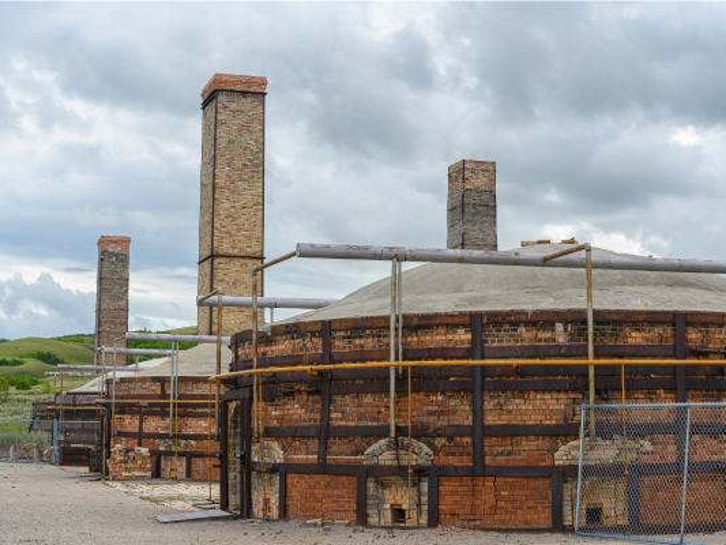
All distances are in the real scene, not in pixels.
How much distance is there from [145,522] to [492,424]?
236 inches

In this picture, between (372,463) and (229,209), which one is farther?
(229,209)

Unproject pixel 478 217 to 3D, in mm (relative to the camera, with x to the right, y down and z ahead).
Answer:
(3467, -1652, 24655)

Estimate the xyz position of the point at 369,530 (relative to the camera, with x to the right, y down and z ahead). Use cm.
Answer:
(9, 357, 1135)

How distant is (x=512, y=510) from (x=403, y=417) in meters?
1.91

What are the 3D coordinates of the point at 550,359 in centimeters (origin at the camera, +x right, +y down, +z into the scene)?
(258, 119, 1129)

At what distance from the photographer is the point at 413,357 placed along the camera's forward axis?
1171 centimetres

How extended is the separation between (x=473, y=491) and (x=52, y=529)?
20.4 ft

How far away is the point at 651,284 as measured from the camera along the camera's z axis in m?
15.1

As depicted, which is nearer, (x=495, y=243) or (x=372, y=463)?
(x=372, y=463)

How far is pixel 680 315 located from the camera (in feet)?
37.2

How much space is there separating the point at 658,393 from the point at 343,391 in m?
4.37

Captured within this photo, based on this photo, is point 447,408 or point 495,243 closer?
point 447,408

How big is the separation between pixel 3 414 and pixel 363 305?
1512 inches

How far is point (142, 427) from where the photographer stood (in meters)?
23.7

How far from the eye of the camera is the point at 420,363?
11394 mm

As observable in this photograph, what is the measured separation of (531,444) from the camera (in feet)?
36.6

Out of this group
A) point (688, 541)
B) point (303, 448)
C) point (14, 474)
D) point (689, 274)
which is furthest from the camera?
point (14, 474)

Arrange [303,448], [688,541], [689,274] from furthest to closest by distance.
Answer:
[689,274], [303,448], [688,541]

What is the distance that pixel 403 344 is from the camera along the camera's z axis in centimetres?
1185

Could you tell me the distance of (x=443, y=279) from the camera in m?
15.6

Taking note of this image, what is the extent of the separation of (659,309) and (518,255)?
7.51 ft

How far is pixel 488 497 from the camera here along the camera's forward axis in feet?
36.5
